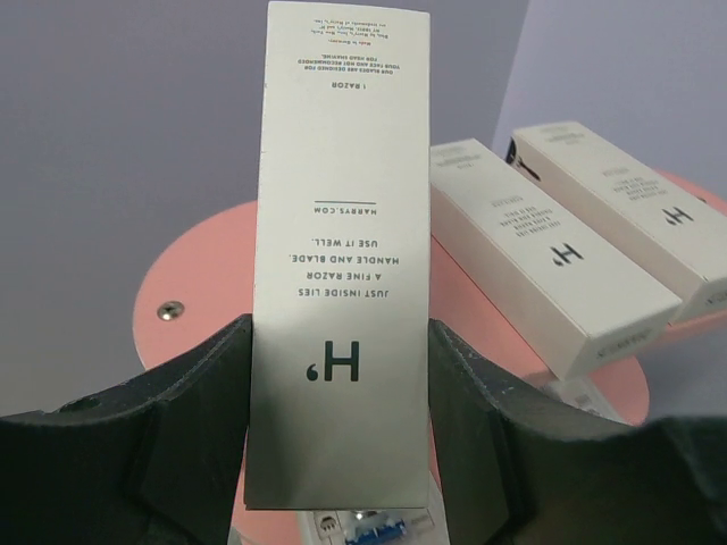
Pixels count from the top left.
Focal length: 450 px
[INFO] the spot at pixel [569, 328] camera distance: 0.188 m
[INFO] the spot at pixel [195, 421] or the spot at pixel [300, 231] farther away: the spot at pixel [300, 231]
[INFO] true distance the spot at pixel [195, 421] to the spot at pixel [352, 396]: 0.056 m
